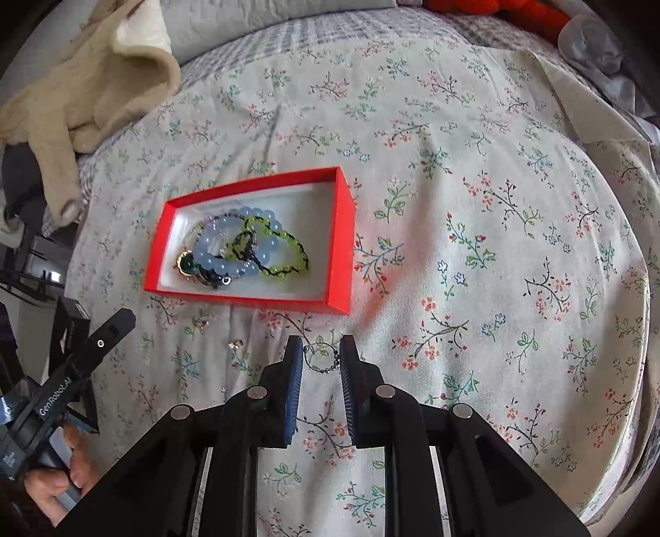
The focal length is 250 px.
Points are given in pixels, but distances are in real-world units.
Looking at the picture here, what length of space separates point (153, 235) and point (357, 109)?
302 mm

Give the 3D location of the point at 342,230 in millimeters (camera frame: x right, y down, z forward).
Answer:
(13, -32, 166)

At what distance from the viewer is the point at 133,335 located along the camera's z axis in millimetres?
243

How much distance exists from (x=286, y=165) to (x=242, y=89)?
7.89 inches

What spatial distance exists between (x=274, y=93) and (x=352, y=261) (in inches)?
11.29

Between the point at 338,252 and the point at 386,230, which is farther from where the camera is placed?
the point at 386,230

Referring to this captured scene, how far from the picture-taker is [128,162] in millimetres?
388

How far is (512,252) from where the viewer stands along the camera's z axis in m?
0.17

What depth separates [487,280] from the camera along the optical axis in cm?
17.0

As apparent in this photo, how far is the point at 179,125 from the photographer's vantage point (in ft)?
1.11

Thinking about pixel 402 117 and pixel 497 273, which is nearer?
pixel 497 273

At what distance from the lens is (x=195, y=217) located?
0.22m

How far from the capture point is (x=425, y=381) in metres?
0.16

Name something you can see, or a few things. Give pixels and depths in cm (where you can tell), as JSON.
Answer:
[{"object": "beige blanket", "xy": [90, 83]}, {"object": "small beaded silver ring", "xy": [322, 359]}, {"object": "red box", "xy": [342, 247], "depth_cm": 16.4}]

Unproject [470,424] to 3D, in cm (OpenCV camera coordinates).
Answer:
(4.6, 4.5, 5.9)

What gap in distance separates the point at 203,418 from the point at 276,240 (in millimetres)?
132

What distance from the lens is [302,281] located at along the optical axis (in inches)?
6.37

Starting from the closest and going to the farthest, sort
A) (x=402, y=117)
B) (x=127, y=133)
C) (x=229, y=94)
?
(x=402, y=117) < (x=229, y=94) < (x=127, y=133)
